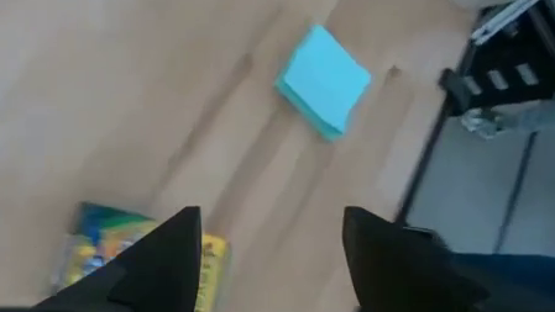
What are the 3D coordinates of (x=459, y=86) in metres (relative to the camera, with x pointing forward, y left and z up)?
(0.503, -0.216, 0.083)

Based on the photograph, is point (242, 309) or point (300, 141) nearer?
point (242, 309)

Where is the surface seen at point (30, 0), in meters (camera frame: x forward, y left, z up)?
(0.235, 0.155, 0.098)

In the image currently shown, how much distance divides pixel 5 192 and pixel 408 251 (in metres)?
0.23

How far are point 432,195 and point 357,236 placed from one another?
1.98 metres

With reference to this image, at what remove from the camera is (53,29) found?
0.795 feet

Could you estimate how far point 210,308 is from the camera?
10.53 inches

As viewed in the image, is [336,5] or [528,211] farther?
[528,211]

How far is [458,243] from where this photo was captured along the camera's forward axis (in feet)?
6.71

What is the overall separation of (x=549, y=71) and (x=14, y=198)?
740 millimetres

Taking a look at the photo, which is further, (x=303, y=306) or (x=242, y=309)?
(x=303, y=306)

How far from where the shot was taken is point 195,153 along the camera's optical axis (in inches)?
11.69

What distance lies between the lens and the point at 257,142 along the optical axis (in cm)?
33.1

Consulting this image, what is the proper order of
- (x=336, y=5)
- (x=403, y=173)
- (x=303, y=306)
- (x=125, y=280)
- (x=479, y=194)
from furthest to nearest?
1. (x=479, y=194)
2. (x=403, y=173)
3. (x=336, y=5)
4. (x=303, y=306)
5. (x=125, y=280)

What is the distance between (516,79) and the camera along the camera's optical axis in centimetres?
69.2

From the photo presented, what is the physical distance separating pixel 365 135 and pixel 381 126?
0.03 meters

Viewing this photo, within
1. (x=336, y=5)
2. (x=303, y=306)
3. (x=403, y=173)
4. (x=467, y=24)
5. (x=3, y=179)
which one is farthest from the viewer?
(x=467, y=24)

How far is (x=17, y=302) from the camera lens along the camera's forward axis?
221 mm

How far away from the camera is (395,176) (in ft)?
1.42

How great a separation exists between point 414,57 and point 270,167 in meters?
0.24

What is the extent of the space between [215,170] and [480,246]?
220.0 centimetres

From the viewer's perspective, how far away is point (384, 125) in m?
0.43

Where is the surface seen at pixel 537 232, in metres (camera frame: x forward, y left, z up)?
(2.559, -1.562, -0.463)
